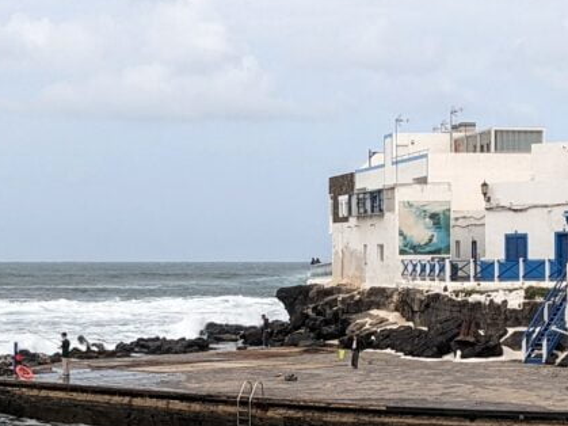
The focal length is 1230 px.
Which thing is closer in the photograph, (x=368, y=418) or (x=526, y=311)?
(x=368, y=418)

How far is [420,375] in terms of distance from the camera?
30.4 metres

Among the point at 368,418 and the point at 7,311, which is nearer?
the point at 368,418

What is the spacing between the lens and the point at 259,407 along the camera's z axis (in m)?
26.4

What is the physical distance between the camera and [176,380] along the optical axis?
30.6m

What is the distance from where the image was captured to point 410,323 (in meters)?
40.0

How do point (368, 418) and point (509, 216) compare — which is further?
point (509, 216)

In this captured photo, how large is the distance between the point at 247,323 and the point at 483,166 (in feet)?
72.4

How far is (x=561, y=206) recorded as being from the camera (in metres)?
41.4

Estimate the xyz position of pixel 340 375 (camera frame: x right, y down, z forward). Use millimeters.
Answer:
(1417, 4070, 30997)

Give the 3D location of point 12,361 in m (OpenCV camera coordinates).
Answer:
(-8.28, 4.54, 37.00)

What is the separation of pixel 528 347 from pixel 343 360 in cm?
522

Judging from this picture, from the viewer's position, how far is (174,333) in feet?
196

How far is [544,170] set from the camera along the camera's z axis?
154ft

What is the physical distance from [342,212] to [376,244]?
781 cm

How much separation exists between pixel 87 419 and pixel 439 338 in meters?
10.9

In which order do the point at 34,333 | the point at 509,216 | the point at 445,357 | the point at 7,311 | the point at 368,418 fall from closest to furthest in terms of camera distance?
the point at 368,418 < the point at 445,357 < the point at 509,216 < the point at 34,333 < the point at 7,311

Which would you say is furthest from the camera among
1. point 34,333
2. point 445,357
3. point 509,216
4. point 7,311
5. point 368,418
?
point 7,311

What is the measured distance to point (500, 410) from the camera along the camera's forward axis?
948 inches

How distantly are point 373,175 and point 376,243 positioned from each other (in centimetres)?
601

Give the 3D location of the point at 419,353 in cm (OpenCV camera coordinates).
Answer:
(377, 393, 3476)

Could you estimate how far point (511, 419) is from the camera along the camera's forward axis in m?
23.7

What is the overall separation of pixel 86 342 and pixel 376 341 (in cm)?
1221
